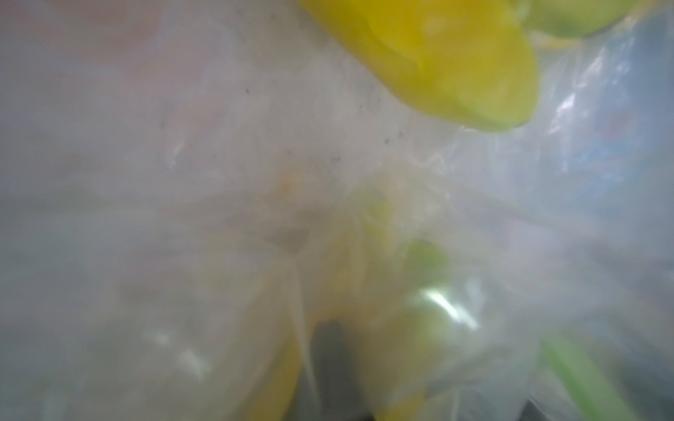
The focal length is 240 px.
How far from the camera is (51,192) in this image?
61 mm

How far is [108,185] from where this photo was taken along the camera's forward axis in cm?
6.7

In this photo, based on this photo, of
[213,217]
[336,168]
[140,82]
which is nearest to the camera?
[140,82]

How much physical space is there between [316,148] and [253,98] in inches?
1.19

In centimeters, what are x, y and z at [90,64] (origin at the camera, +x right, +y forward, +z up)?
(-5.9, 5.8, 3.2)

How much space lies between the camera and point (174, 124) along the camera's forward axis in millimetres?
71

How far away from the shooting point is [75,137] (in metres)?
0.06

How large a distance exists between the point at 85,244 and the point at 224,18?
0.242 feet

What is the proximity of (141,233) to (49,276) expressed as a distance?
2.3 cm

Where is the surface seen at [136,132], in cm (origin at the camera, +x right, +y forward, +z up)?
(-5.5, 6.7, 1.9)

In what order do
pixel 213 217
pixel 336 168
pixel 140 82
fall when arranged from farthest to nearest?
pixel 336 168 → pixel 213 217 → pixel 140 82

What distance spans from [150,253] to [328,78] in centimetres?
8.5

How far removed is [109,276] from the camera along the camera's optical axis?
0.07m

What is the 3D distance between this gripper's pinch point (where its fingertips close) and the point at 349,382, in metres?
0.03

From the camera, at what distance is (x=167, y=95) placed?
6.8cm

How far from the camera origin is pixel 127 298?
78mm

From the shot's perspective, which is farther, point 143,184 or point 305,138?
point 305,138

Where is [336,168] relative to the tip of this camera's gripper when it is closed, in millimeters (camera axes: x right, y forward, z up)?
(3, 13, 66)

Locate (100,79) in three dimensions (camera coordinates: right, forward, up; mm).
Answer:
(-58, 60, 30)

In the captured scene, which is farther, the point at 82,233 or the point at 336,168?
the point at 336,168

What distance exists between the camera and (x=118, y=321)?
78mm

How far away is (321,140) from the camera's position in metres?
0.10

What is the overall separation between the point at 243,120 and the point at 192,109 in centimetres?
1.5

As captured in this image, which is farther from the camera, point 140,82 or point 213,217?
point 213,217
